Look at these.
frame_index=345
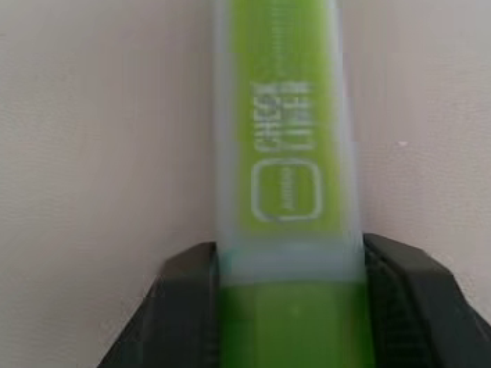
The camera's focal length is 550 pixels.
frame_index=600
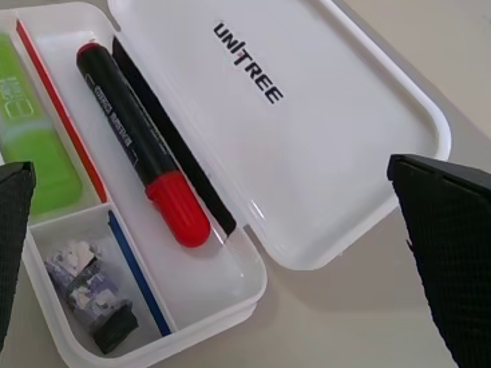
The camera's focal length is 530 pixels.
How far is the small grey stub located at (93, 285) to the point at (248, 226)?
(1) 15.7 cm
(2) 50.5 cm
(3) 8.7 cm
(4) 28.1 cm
(3) 8.7 cm
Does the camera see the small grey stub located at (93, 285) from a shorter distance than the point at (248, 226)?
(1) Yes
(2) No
(1) Yes
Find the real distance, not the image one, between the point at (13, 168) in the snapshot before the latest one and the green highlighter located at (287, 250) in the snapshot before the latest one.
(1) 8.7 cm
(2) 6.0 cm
(2) 6.0 cm
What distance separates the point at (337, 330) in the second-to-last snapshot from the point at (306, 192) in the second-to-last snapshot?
2.2 cm.
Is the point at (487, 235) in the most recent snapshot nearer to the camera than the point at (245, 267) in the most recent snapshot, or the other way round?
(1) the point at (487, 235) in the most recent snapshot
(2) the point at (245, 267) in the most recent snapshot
(1) the point at (487, 235) in the most recent snapshot
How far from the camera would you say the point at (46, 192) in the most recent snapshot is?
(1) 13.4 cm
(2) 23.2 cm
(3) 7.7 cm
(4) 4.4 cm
(2) 23.2 cm
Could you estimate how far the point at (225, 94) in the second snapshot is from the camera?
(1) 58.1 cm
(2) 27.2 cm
(2) 27.2 cm
